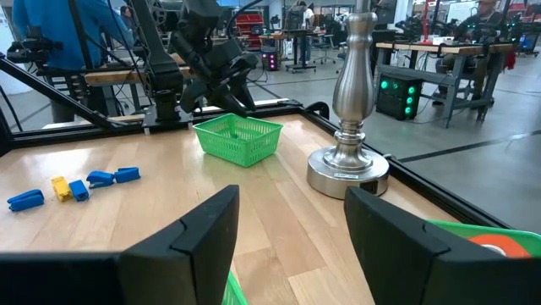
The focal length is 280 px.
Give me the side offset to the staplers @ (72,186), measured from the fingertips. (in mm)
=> 316 to the left
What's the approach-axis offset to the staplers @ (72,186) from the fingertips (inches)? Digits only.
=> 10.9
